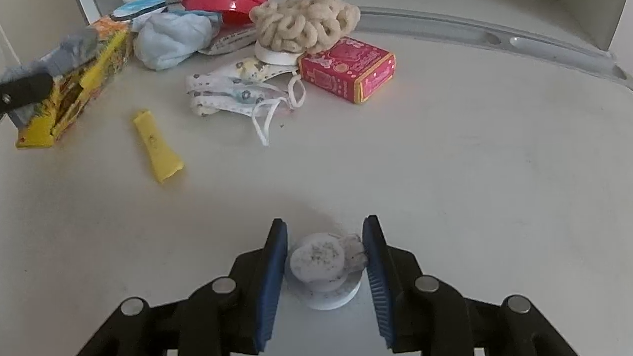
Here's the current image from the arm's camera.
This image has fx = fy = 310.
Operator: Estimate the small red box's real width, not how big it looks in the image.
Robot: 4.8cm
